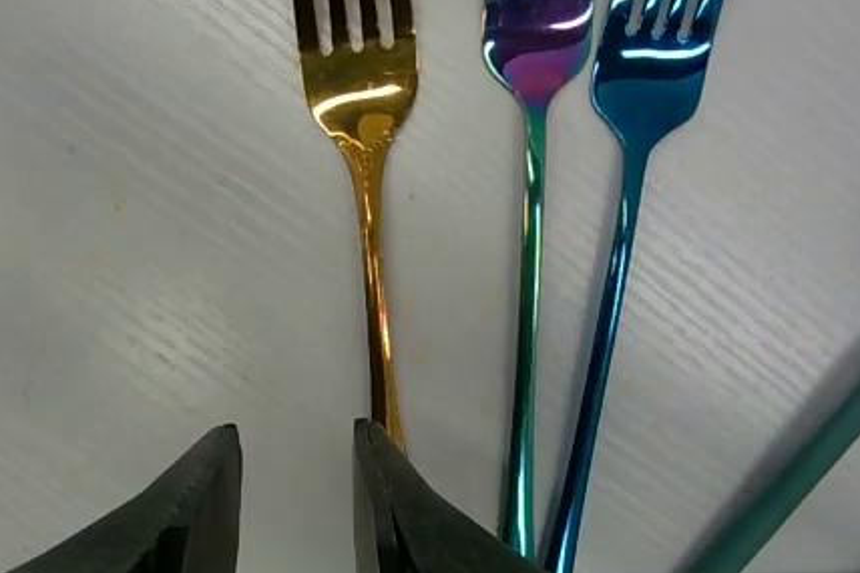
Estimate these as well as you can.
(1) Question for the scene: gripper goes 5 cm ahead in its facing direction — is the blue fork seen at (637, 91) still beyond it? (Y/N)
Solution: Y
